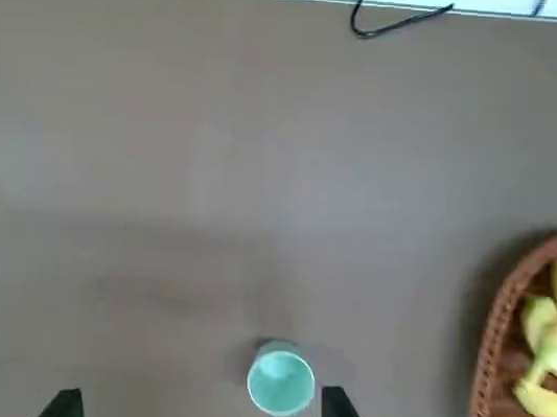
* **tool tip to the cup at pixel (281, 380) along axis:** 14.4 in.
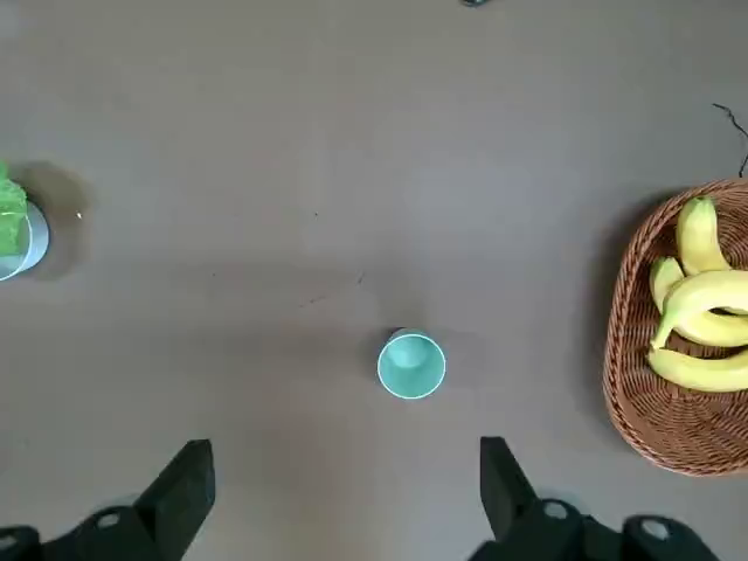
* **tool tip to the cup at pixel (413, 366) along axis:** 16.6 in.
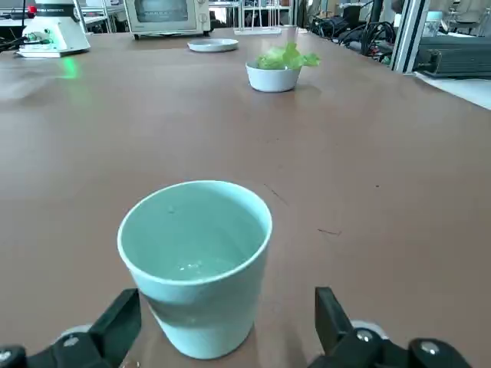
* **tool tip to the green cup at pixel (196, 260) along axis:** 2.0 in.
